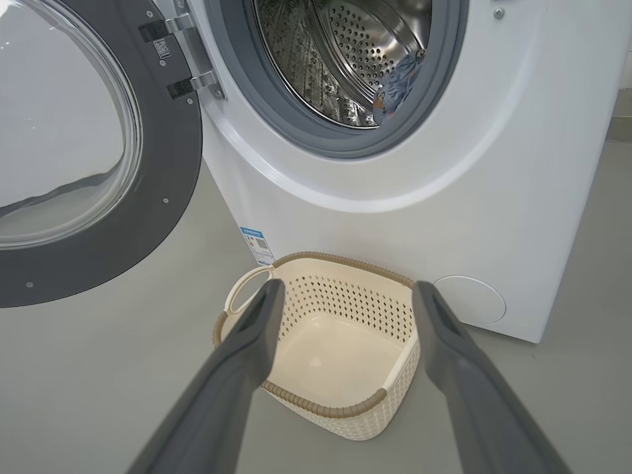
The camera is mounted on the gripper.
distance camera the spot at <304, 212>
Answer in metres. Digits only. 0.529
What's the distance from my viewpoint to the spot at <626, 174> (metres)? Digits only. 0.690
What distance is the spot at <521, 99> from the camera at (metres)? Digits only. 0.263
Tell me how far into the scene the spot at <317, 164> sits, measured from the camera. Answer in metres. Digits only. 0.471
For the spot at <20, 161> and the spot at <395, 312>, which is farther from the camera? spot at <395, 312>
